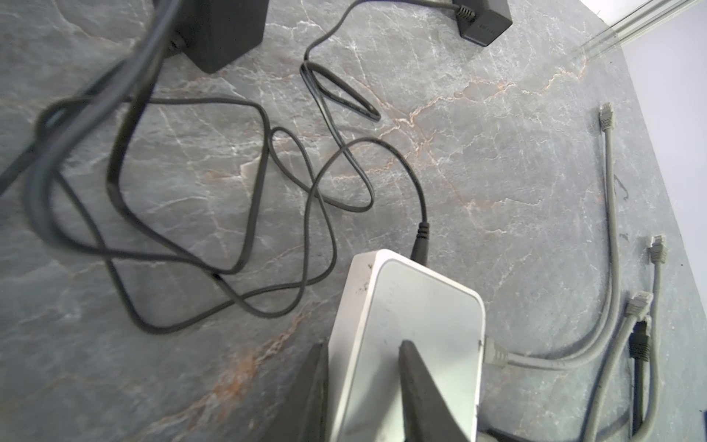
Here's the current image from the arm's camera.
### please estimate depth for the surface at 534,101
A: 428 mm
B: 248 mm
B

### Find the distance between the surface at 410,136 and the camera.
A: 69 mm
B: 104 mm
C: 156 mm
C

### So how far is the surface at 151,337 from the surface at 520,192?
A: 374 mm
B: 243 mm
B

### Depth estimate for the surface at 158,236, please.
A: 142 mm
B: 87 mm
B

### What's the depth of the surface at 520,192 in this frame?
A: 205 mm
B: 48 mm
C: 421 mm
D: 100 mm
A

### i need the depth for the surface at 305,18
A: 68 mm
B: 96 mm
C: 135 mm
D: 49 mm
C

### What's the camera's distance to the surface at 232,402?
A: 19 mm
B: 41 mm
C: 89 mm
C

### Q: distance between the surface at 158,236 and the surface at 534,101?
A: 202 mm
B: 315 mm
B

